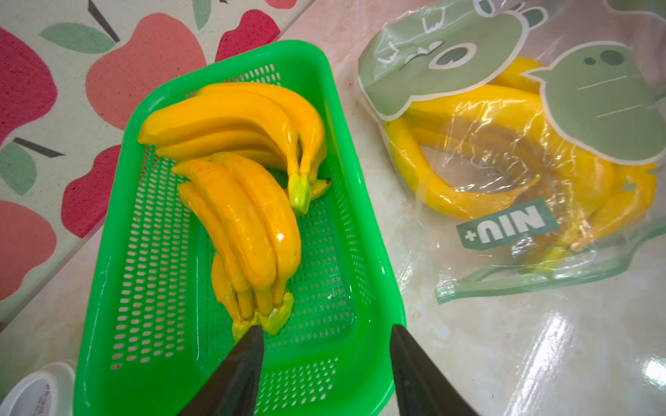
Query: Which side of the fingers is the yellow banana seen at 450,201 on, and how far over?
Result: Right 12.4 centimeters.
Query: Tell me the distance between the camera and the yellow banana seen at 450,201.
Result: 23.8 centimeters.
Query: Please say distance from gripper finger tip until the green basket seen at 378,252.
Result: 9.2 centimeters.
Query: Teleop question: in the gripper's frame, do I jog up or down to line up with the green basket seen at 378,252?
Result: Down.
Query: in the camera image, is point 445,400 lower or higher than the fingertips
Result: Lower.
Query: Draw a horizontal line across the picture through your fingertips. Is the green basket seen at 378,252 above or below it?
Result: Above.
